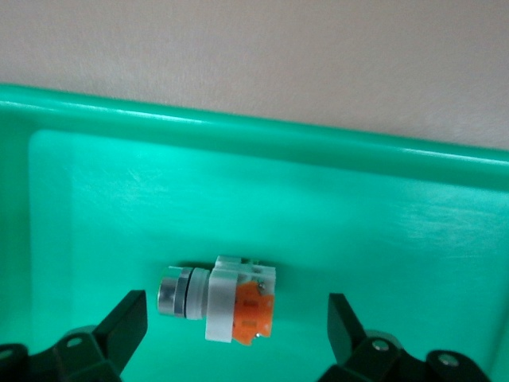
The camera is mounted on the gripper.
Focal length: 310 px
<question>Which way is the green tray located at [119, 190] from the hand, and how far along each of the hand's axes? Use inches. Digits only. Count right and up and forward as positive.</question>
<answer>(-2.7, 2.5, 0.7)</answer>
